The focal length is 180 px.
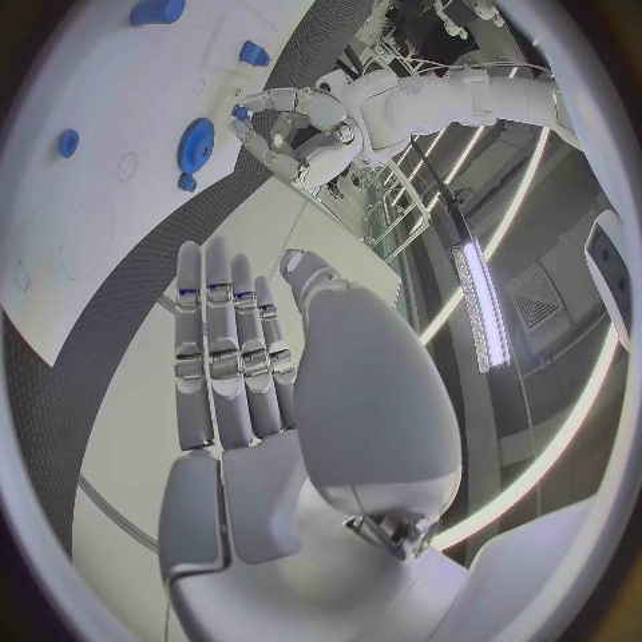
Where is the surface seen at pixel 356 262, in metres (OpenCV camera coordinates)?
(0.320, -0.351, 1.340)

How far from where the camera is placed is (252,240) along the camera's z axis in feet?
3.470

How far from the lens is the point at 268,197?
3.559 ft

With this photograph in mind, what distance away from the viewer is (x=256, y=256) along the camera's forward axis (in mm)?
1071

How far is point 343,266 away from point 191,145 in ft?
3.982

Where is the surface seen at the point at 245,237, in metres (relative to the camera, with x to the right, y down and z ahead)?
(-0.437, -0.415, 1.042)

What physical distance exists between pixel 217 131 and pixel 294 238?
1.011 metres

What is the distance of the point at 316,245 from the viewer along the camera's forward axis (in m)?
1.220

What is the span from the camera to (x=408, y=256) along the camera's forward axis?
294.0cm

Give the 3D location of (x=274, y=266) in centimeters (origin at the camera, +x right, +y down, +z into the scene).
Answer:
(-25.1, -26.6, 109.7)

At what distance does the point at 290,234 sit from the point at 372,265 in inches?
26.75

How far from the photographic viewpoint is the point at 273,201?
1100 mm

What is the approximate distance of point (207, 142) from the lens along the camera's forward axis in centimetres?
15.7

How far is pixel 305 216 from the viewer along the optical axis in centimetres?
118.6

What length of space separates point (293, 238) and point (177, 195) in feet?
3.369

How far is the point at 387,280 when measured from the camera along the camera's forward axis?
4.757ft
